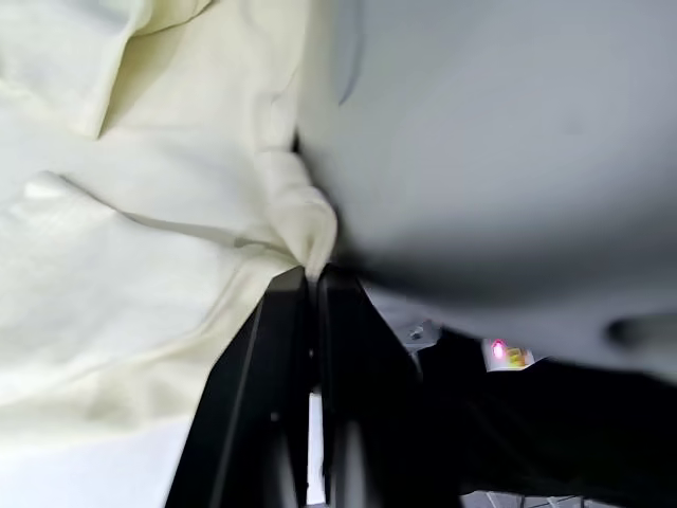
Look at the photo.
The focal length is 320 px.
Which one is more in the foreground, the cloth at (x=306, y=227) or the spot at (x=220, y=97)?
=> the cloth at (x=306, y=227)
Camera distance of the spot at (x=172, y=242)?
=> 12.1 cm
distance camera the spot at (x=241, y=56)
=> 12.5 cm
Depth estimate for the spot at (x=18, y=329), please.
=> 11.8 cm
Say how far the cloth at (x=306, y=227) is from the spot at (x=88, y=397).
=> 11.4 cm
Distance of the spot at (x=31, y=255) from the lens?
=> 12.0 cm
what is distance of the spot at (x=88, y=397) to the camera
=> 12.6 cm
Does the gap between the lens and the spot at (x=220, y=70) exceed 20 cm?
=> no
